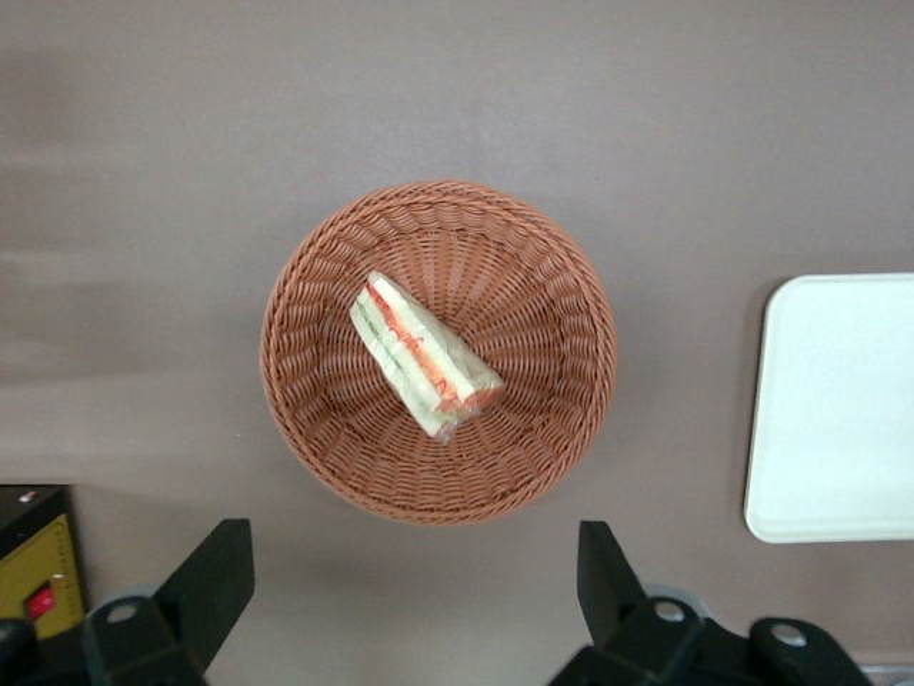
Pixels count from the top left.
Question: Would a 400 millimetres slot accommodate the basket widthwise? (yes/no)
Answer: Yes.

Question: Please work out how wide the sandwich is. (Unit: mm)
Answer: 59 millimetres.

